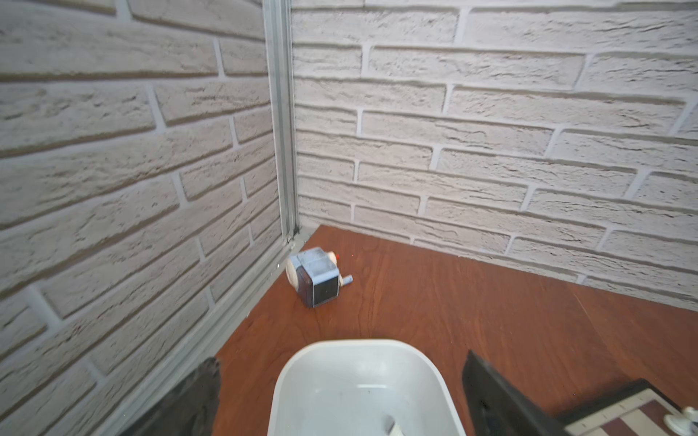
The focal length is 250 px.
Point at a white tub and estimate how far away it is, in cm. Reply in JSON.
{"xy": [347, 385], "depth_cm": 28.1}
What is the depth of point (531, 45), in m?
0.358
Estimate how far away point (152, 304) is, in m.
0.316
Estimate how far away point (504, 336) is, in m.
0.367
